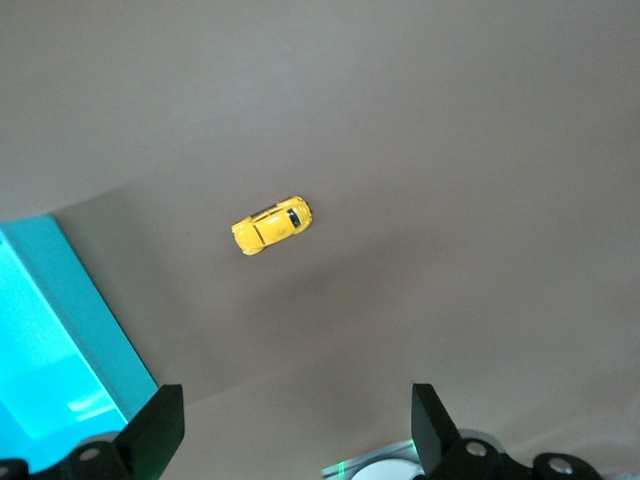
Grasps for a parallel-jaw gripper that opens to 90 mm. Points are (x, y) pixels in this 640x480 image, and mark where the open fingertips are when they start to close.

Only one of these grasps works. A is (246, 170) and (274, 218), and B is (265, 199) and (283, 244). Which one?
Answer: B

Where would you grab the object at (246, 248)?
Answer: [[262, 202], [284, 244]]

